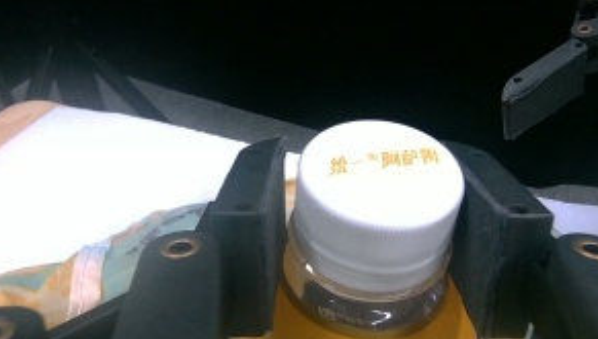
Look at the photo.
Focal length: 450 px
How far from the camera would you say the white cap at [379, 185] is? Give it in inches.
That's 3.1 in.
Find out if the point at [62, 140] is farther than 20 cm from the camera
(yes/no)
Yes.
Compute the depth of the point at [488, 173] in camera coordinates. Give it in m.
Estimated at 0.090 m.
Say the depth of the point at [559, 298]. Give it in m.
It's 0.065 m away.
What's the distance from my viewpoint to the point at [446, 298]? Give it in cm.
That's 9.4 cm.
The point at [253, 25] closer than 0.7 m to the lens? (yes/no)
No.
